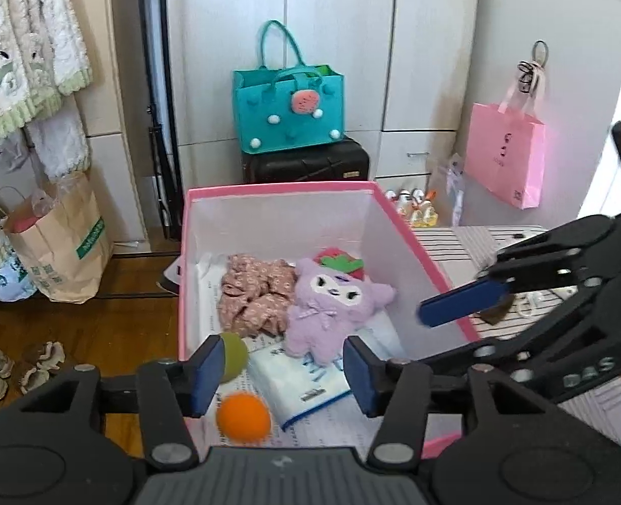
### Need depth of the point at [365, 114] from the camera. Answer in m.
1.218

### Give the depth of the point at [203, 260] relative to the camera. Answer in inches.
16.5

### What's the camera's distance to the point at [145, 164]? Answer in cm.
128.1

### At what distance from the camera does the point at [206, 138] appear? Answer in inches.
43.5

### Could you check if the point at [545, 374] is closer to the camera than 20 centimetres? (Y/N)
Y

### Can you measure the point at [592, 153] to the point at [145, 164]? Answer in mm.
1453

